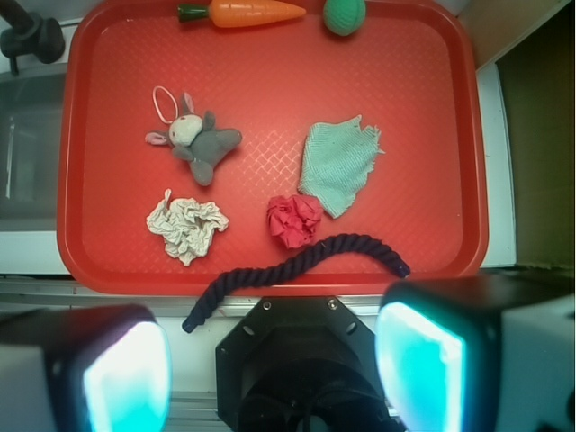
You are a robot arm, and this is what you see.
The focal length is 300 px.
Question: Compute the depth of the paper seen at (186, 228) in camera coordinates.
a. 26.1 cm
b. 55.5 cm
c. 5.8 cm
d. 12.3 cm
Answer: a. 26.1 cm

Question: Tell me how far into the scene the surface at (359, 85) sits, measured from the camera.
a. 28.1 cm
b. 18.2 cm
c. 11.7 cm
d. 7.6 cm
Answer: a. 28.1 cm

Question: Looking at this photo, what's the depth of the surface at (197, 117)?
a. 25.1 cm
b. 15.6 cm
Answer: a. 25.1 cm

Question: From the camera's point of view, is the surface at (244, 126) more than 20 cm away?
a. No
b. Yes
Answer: b. Yes

